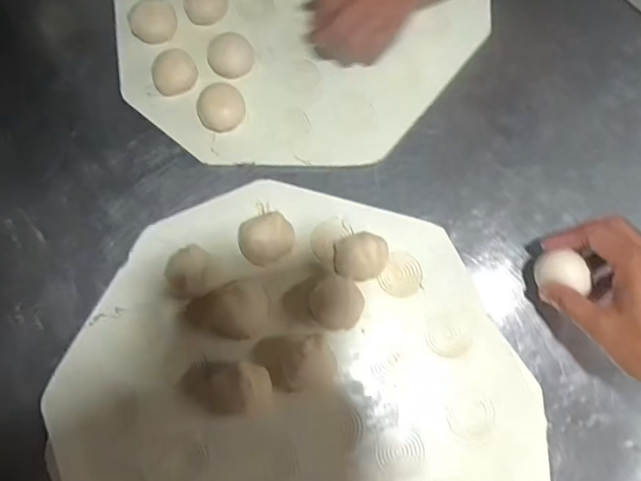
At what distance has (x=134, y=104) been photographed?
53.3cm

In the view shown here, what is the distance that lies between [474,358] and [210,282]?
0.828 feet

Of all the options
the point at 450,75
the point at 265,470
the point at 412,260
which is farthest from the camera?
the point at 450,75

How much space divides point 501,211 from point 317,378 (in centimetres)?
25.0

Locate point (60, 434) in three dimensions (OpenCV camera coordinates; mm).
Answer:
(-227, 169, 424)

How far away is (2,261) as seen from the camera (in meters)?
0.490

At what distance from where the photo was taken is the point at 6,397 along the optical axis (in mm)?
464

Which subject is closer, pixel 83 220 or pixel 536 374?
pixel 536 374

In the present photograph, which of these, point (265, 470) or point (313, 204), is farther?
point (313, 204)

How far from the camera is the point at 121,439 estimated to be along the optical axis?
0.423m

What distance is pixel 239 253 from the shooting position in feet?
1.536

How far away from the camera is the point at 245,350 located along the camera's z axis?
438 mm

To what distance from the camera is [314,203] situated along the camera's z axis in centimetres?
49.0

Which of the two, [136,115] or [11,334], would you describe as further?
[136,115]

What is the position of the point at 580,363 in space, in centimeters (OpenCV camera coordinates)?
(24.1, 11.4, 45.1)

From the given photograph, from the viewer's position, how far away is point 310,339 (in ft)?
1.390

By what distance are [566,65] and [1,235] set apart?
24.67 inches

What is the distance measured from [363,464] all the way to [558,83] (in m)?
0.439

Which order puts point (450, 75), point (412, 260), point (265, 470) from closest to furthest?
point (265, 470) → point (412, 260) → point (450, 75)

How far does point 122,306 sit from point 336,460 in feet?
0.796

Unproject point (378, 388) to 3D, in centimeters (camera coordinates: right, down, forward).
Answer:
(5.2, 13.3, 43.8)

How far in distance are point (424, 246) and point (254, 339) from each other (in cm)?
18.4

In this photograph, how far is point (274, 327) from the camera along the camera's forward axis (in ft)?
1.464
